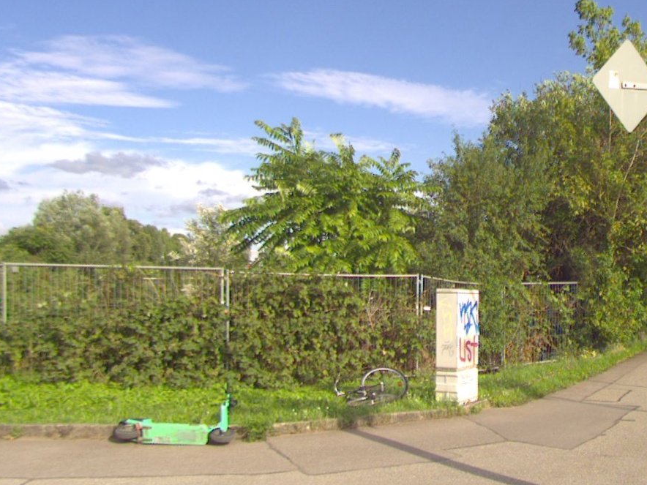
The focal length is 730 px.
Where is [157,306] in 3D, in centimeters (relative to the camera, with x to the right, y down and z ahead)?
(-262, 101, 1235)

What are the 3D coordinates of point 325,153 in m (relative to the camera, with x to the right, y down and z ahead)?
(0.09, -1.60, 13.99)

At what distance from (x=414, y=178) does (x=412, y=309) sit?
2876 mm

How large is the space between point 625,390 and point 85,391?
25.8ft

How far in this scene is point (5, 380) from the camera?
11.0m

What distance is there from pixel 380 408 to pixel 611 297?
10.4 m

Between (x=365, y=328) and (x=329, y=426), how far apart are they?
5.37 metres

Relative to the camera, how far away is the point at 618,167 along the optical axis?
16122mm

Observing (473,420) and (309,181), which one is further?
(309,181)

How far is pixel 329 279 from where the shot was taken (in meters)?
12.5

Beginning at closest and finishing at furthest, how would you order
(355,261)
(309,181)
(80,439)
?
(80,439) < (355,261) < (309,181)

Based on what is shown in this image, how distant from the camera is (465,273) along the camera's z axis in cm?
1422

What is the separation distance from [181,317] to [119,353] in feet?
4.13

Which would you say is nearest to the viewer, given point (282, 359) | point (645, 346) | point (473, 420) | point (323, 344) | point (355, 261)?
point (473, 420)

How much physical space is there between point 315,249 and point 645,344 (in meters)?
12.1

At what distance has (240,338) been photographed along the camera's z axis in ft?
38.3

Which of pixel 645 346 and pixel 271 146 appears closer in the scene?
pixel 271 146

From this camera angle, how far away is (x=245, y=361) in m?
11.6

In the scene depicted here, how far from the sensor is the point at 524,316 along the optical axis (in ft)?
53.9

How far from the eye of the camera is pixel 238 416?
7.86 m

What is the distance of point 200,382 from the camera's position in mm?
11679

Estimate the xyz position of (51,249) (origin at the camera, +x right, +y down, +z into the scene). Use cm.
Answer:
(-2156, 68, 6383)

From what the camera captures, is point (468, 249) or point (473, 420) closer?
point (473, 420)
